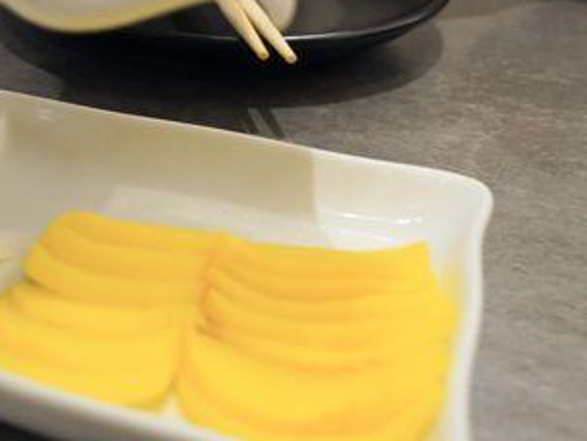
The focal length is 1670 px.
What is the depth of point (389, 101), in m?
0.530
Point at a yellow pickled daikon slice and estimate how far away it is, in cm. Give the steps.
Position in the image: (306, 389)
Edge pixels: (181, 380), (426, 395)
Size in the image = √((426 − 181)² + (395 − 380)²) = 245 px
Real size ≈ 5.4 cm
Depth = focal length × real size / size in the image = 1670 × 5.4 / 245 = 36.8 cm
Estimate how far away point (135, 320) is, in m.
0.392
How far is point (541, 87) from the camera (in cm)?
54.7
